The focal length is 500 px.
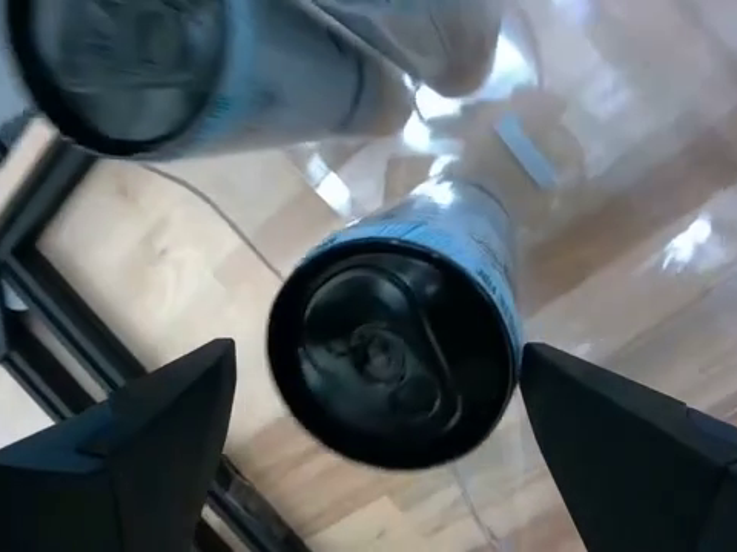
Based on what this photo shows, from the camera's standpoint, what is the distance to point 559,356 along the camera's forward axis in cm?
10.0

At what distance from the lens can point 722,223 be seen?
23.6 cm

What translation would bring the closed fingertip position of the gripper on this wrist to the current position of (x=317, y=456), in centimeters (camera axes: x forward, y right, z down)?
(21.0, -3.6, 9.7)

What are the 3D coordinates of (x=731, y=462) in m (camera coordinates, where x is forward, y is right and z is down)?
(0.062, 0.043, 0.022)

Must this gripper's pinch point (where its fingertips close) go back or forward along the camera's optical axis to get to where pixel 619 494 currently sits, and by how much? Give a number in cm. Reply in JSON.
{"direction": "back", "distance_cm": 3.2}

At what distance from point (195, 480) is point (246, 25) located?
87 mm

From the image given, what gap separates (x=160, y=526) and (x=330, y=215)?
8.41 inches

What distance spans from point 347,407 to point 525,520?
0.249 m

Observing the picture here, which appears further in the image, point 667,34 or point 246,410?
point 246,410

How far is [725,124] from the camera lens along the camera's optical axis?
0.225 meters

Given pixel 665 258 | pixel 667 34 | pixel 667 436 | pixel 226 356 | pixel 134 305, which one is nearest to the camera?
pixel 667 436

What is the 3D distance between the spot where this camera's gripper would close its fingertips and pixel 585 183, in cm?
17.8

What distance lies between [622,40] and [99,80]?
215mm

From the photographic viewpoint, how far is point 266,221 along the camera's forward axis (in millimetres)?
280

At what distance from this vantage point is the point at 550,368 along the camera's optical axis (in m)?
0.096

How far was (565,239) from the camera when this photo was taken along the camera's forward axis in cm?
25.1

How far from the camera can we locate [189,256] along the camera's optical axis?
0.297m

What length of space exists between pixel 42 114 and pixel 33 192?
8.73 inches

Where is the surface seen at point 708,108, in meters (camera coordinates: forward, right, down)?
(0.224, 0.147, -0.073)

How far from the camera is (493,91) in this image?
23.8 centimetres

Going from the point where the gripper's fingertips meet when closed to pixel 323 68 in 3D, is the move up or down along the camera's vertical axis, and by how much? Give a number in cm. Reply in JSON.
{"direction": "up", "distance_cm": 8.4}

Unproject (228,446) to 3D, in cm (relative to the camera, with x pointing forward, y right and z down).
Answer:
(33.3, -9.7, 11.7)

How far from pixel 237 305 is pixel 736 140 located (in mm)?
263

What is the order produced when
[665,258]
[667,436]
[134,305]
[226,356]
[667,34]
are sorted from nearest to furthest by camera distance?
[667,436]
[226,356]
[667,34]
[665,258]
[134,305]

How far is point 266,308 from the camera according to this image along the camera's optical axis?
0.296 meters
